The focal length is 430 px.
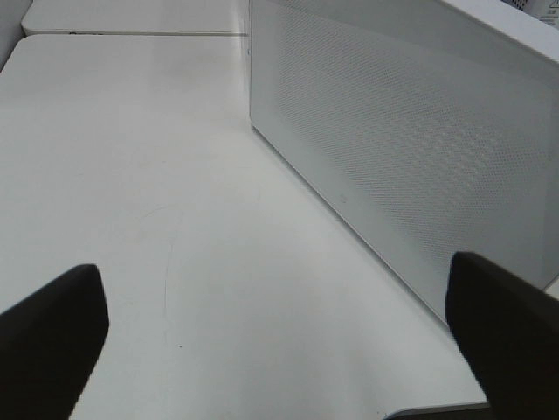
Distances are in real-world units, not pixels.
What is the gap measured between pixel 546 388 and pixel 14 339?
0.334 feet

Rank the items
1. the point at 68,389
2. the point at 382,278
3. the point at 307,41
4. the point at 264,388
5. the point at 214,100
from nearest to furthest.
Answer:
the point at 68,389
the point at 264,388
the point at 307,41
the point at 382,278
the point at 214,100

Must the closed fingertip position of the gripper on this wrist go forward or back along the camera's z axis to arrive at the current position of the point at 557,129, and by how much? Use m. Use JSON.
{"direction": "forward", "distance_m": 0.115}

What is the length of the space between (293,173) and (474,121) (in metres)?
0.253

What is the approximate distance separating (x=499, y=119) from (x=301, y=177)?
0.863 feet

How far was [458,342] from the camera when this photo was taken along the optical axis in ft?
0.388

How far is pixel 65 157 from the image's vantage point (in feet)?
1.644

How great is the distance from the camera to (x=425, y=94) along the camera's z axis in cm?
30.0

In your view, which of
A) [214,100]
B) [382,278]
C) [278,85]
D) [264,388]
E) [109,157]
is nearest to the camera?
[264,388]

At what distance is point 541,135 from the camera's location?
0.801ft

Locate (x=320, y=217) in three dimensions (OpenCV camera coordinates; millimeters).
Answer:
(46, 29, 464)

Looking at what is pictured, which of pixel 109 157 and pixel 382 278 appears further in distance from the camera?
pixel 109 157

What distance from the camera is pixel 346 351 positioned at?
370mm

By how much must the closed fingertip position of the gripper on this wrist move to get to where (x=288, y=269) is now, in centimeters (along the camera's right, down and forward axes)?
(1.1, 4.5, 29.9)

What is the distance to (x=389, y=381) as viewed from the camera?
1.170 feet

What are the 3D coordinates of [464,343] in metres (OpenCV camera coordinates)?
(0.049, 0.040, 0.115)

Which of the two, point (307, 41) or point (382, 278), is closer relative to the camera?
point (307, 41)

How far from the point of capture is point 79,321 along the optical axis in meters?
0.106

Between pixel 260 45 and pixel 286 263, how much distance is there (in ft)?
0.738

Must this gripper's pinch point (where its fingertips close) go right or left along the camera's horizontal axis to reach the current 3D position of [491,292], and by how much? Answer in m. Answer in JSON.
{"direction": "right", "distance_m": 0.049}

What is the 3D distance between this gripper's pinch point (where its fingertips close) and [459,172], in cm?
22.6

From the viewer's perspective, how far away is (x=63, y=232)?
0.434 metres

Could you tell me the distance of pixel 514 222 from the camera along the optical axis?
11.09 inches

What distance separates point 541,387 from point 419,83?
0.248 metres

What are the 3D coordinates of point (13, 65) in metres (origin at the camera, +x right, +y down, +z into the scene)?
(-0.373, -0.177, 0.615)

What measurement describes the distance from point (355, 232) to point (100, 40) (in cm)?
49.6

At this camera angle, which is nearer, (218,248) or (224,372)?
(224,372)
